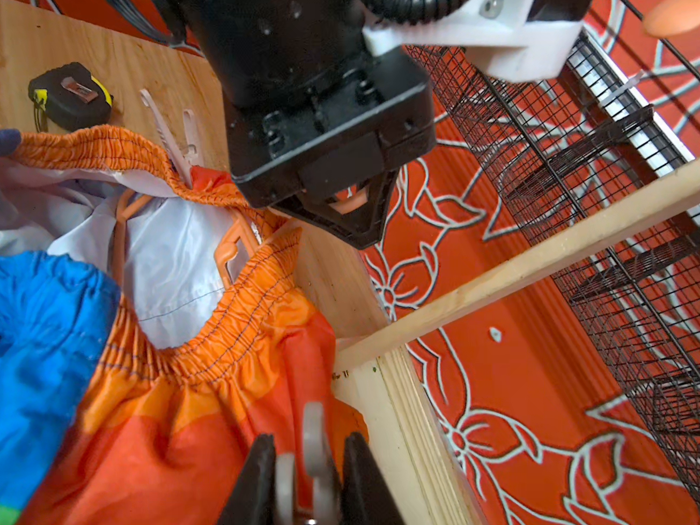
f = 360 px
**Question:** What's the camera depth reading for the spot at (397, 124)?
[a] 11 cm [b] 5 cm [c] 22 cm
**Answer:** [a] 11 cm

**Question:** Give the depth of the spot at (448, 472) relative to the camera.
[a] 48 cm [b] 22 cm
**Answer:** [a] 48 cm

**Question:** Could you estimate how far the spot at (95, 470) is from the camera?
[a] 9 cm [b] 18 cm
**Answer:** [a] 9 cm

